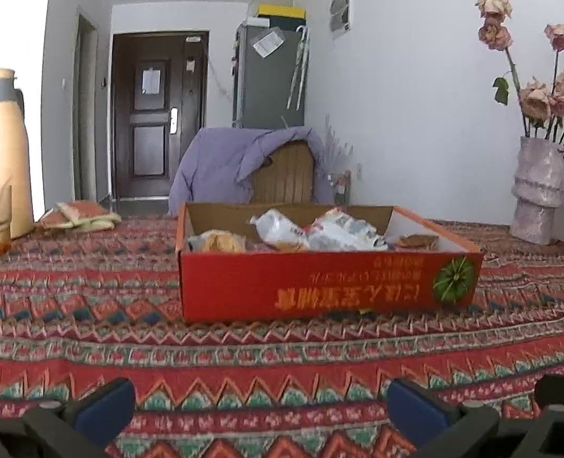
Query: Tell me the distance between the camera and the spot at pixel (466, 176).
a: 0.73 metres
b: 0.43 metres
c: 1.24 metres
d: 0.26 metres
Result: c
Query: Need depth of the spot at pixel (371, 179) from the camera.
a: 4.04 metres
b: 1.98 metres
Result: b
Query: Please give distance of the spot at pixel (436, 450) from the spot at pixel (485, 71).
a: 2.28 metres
b: 1.32 metres
c: 0.77 metres
d: 3.95 metres
Result: b
Query: Which one's nearer, the spot at pixel (436, 450) or the spot at pixel (485, 71)?
a: the spot at pixel (436, 450)
b: the spot at pixel (485, 71)
Result: a
